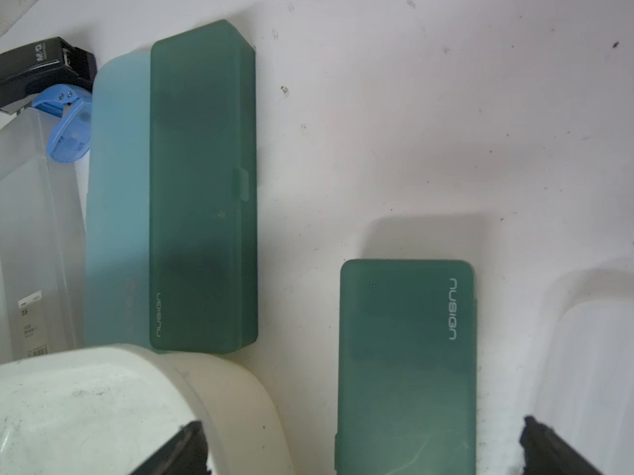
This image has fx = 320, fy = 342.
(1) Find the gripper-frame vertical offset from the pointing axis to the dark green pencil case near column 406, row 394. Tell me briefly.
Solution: Shift 40 mm down.
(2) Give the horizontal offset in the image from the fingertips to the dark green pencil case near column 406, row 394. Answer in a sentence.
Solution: For the fingers to line up with the dark green pencil case near column 406, row 394, the hand should shift 24 mm right.
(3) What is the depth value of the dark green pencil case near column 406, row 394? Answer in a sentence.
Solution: The dark green pencil case near column 406, row 394 sits 159 mm from the camera.
